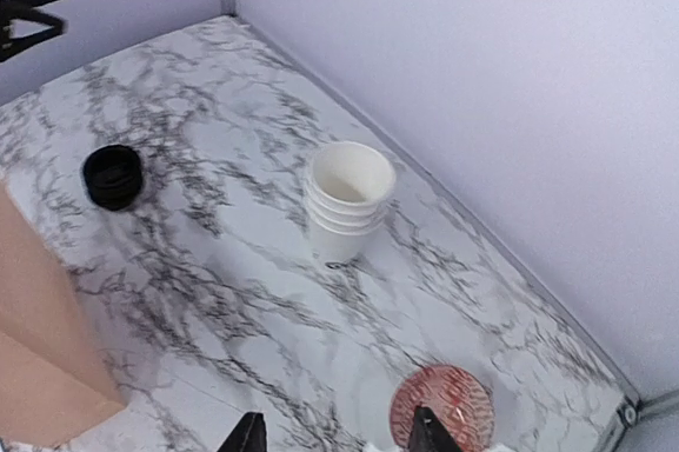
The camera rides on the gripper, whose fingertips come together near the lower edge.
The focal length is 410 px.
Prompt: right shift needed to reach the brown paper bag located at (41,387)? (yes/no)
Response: No

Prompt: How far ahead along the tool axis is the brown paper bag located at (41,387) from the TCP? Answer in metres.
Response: 0.106

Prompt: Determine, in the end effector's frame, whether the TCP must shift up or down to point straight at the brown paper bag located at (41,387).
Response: down

